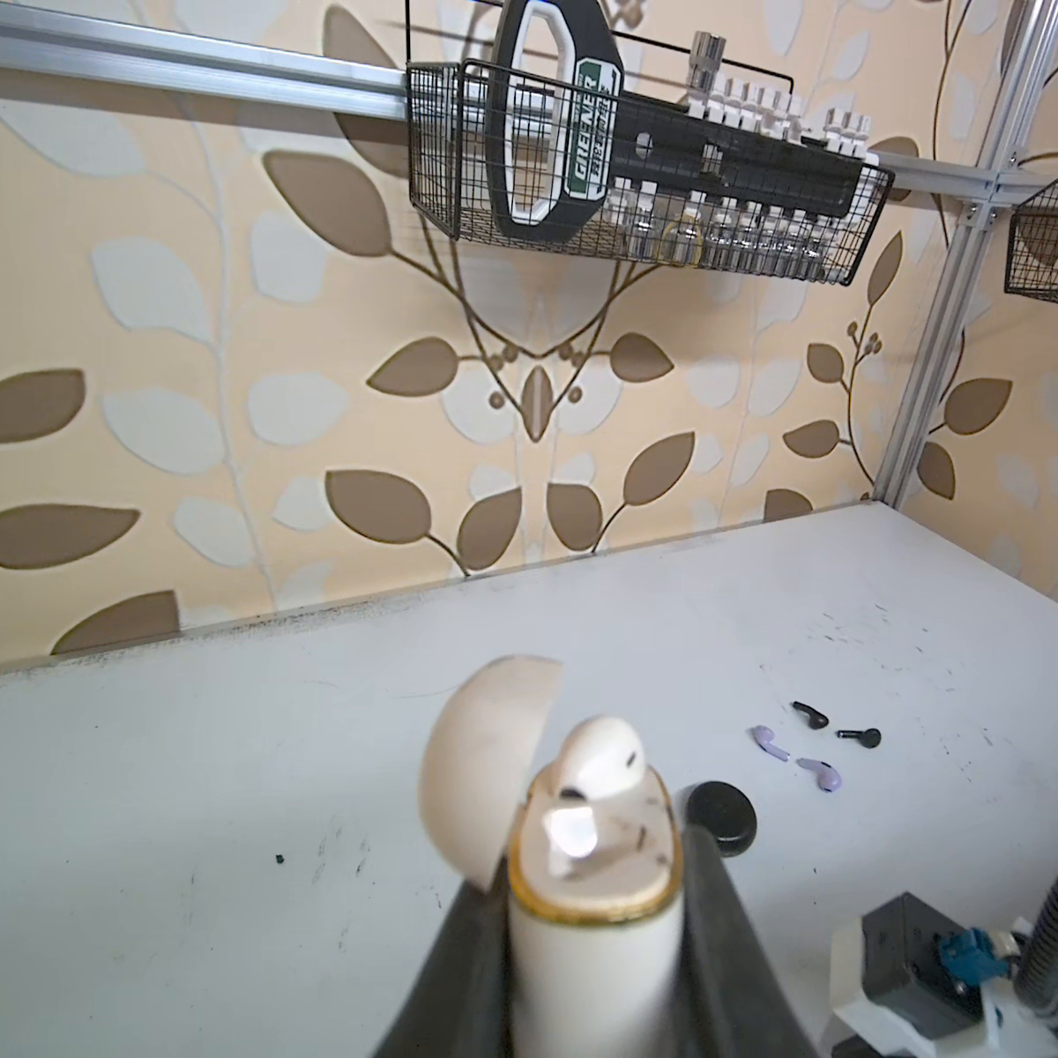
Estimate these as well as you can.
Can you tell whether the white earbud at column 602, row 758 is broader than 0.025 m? no
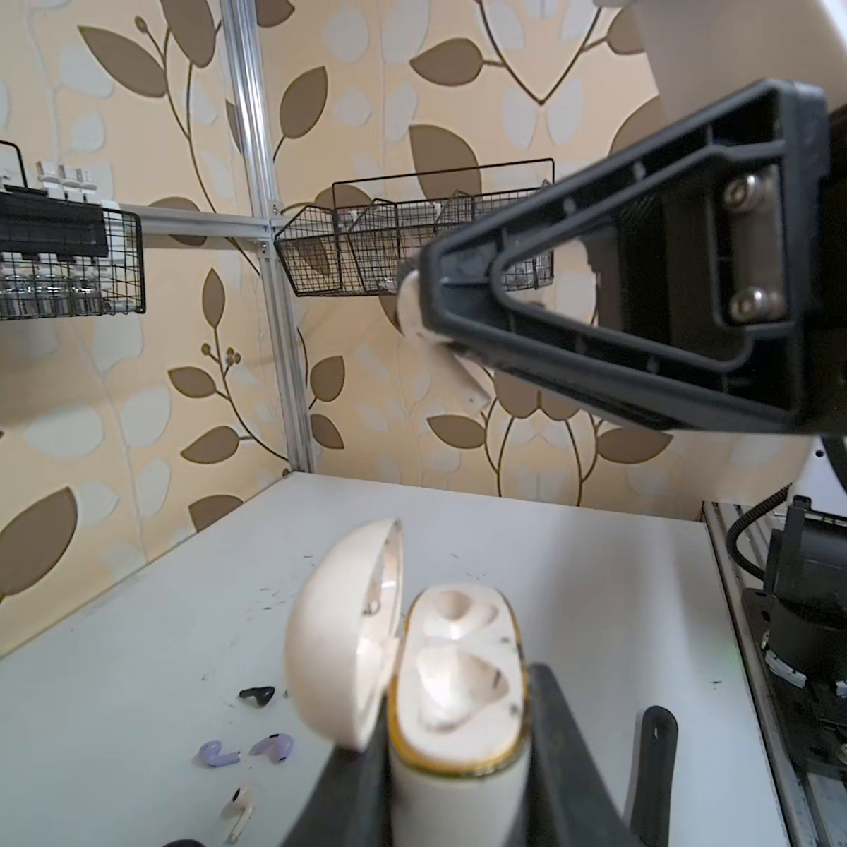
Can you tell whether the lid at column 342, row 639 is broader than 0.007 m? yes
